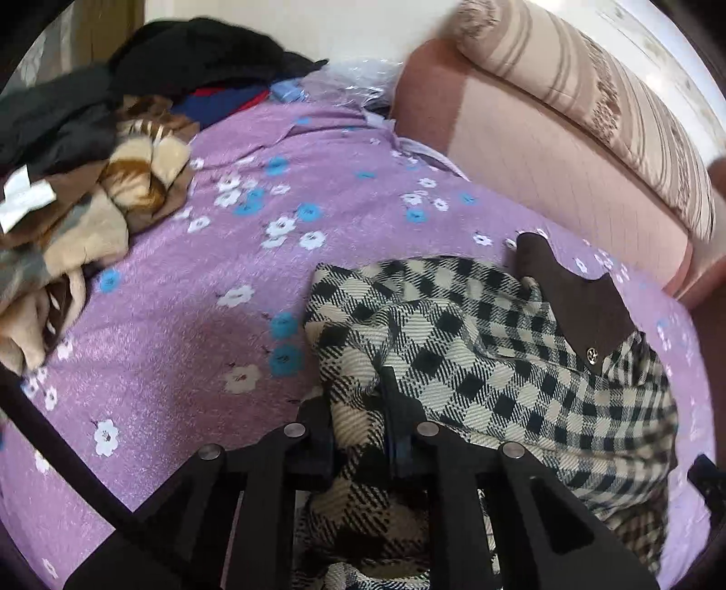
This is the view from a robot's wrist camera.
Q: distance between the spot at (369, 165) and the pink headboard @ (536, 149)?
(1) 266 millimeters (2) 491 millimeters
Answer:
(1)
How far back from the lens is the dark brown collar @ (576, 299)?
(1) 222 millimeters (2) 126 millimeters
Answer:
(1)
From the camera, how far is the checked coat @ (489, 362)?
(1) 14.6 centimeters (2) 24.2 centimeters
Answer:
(1)
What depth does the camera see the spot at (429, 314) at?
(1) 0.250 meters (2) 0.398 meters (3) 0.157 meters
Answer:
(3)
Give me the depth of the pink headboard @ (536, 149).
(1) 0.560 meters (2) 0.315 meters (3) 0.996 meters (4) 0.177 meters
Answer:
(2)
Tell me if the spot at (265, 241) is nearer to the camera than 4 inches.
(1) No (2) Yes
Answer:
(1)
